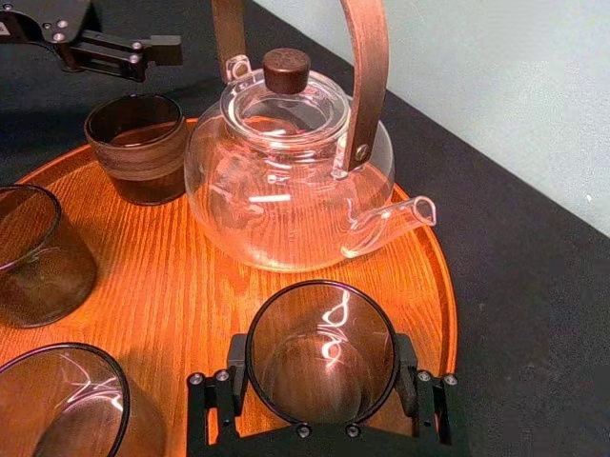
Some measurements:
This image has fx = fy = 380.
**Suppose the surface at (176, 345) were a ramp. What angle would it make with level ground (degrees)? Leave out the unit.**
1

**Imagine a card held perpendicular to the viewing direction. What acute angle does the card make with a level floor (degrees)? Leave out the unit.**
41

